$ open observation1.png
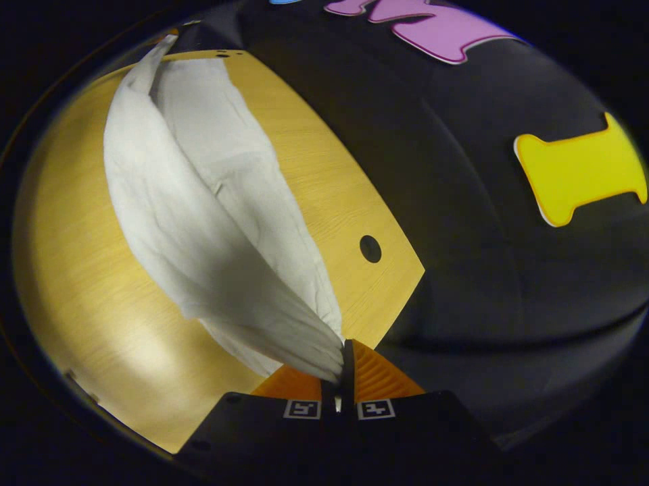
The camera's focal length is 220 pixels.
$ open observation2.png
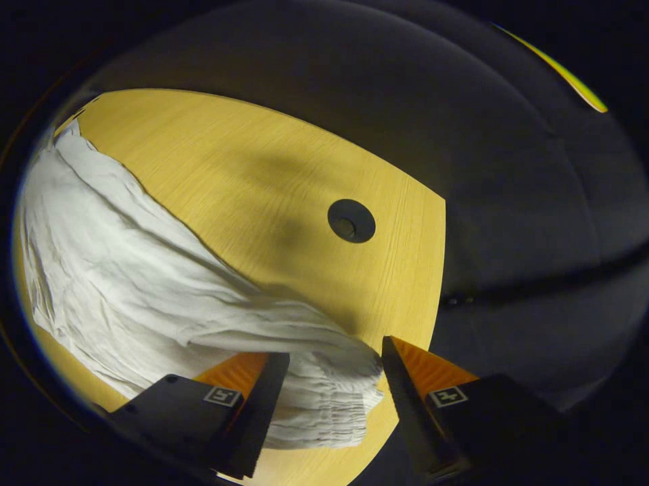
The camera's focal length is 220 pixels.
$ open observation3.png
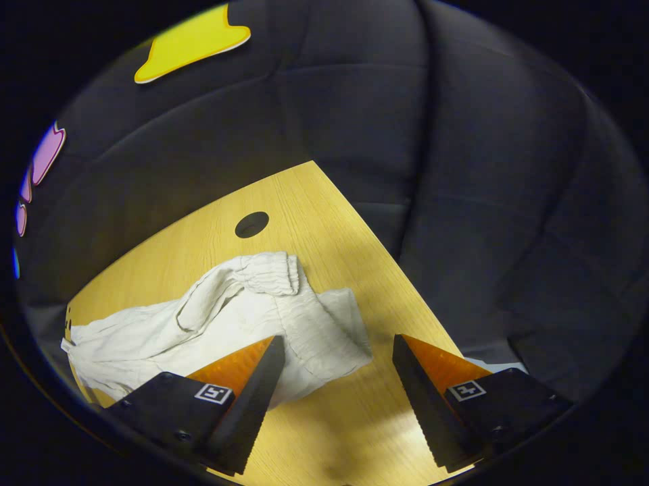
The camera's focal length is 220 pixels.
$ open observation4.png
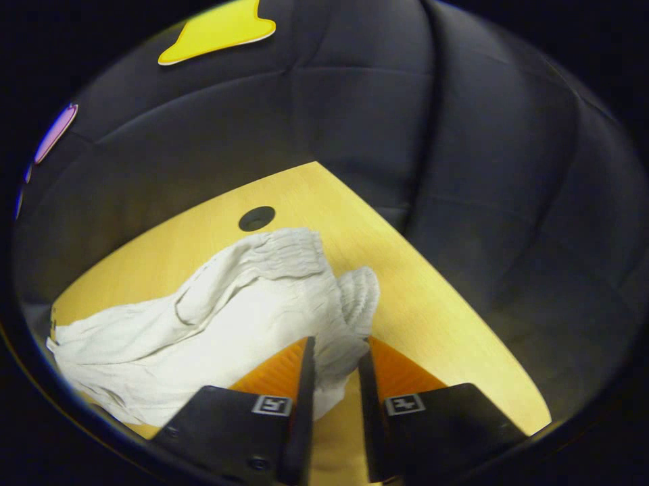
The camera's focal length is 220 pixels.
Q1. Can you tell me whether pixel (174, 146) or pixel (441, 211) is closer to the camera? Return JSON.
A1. {"answer": "pixel (174, 146)"}

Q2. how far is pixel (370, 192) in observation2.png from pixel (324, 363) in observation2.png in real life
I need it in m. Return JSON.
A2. {"answer_m": 0.228}

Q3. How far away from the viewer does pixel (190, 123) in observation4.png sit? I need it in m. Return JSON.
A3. {"answer_m": 0.216}

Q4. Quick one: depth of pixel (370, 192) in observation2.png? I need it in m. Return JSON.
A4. {"answer_m": 0.271}

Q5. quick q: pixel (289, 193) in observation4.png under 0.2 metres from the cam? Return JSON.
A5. {"answer": false}

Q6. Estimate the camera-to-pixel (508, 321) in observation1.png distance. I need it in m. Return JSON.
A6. {"answer_m": 0.298}

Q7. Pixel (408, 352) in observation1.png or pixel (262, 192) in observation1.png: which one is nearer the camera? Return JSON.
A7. {"answer": "pixel (262, 192) in observation1.png"}

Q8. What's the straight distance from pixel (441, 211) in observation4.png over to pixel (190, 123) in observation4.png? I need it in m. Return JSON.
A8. {"answer_m": 0.479}

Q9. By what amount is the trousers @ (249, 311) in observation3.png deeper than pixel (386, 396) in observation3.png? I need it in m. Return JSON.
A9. {"answer_m": 0.056}

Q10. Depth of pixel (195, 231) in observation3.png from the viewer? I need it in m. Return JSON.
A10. {"answer_m": 0.344}

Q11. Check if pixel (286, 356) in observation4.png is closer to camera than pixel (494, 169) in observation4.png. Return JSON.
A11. {"answer": true}

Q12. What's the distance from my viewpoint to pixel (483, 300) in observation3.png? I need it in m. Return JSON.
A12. {"answer_m": 0.382}

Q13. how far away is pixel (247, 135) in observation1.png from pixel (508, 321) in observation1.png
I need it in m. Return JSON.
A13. {"answer_m": 0.624}

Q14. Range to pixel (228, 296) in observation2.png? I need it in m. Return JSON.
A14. {"answer_m": 0.157}

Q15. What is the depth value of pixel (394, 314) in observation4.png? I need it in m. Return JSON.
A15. {"answer_m": 0.160}

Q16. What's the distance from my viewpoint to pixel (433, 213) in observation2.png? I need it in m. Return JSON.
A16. {"answer_m": 0.291}

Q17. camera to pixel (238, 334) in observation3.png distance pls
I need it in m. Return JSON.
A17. {"answer_m": 0.165}

